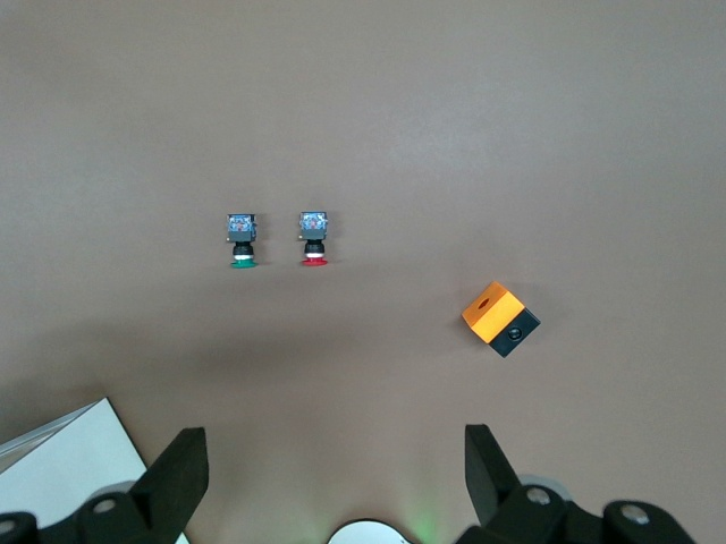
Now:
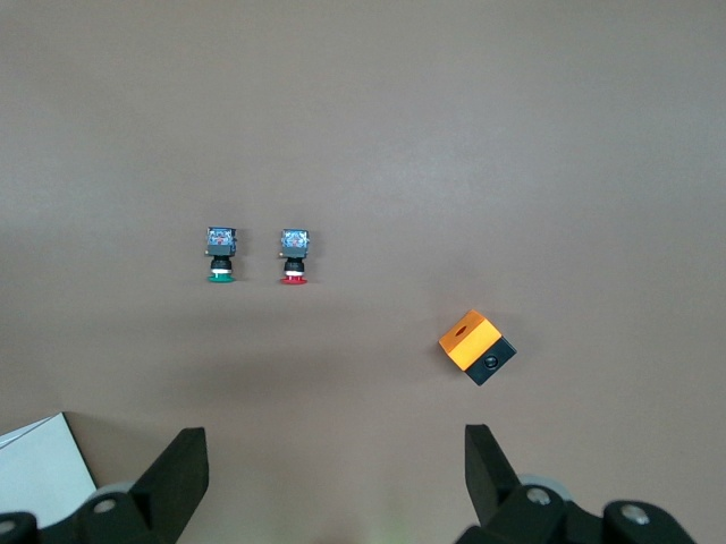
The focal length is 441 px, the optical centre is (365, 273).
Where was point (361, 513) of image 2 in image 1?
[392, 481]
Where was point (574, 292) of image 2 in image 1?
[599, 259]
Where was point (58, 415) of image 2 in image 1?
[103, 400]
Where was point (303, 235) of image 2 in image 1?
[321, 216]
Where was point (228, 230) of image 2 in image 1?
[247, 216]
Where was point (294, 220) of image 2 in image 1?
[311, 202]
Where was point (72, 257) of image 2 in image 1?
[100, 250]
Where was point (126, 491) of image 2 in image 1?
on the gripper
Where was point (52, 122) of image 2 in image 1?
[69, 119]
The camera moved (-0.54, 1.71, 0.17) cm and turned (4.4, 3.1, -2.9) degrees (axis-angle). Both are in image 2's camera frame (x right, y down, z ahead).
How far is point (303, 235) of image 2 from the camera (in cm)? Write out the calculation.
Match in image 1: (321, 216)
Lens distortion: small
With the camera's turn undone = (321, 216) rotated by (-4.4, -3.1, 2.9) degrees = (299, 247)
Disparity in y = 247 - 235 = 12 px
Pixels from centre = 247 - 273 = -26 px
Depth = (focal length * move down - pixels from centre * move ahead) / disparity = (441 * 1.71 - (-26) * 0.17) / 12 = (754.11 - (-4.42)) / 12 = 758.53 / 12 = 63.2 cm
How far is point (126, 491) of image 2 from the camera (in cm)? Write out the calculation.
Match in image 1: it moves with the camera, so can't triangulate
Depth by eye ~ 12.2 cm
